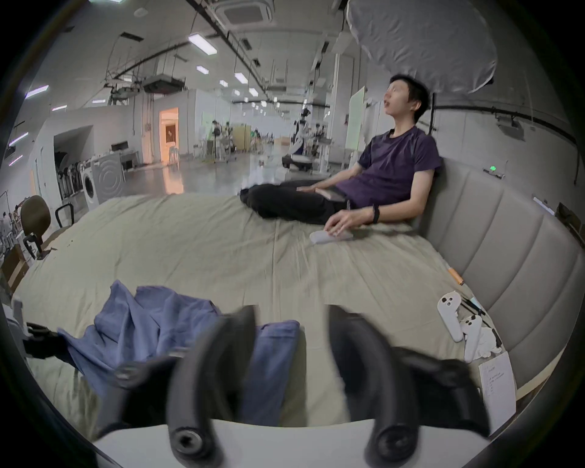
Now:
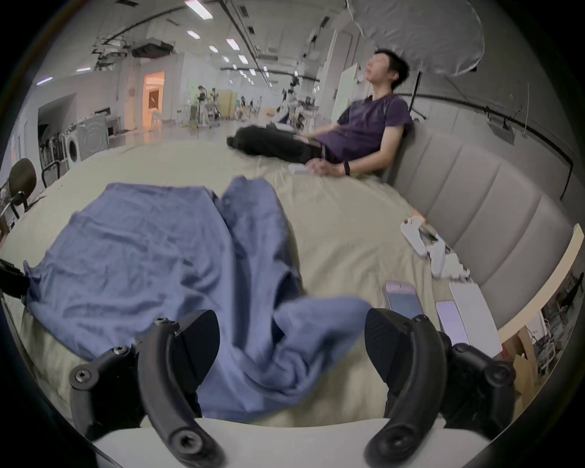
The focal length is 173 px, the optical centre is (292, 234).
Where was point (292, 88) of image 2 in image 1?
[303, 118]
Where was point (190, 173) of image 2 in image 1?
[200, 255]
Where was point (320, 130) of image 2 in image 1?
[341, 175]
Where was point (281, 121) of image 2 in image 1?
[296, 152]
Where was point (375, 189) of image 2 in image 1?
[407, 248]
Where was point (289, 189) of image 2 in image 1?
[315, 277]
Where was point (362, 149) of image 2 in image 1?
[390, 198]
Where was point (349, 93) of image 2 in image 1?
[360, 118]
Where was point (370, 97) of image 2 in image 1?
[391, 131]
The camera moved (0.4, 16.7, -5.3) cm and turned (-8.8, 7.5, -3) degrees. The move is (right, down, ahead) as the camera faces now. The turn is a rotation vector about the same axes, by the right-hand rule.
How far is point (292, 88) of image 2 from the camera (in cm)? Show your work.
Match in image 1: (303, 118)
Lens distortion: too large to triangulate
Depth ~ 296.1 cm
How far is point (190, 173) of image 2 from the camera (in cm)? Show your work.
Match in image 1: (200, 255)
Lens distortion: too large to triangulate
Depth ~ 45.4 cm
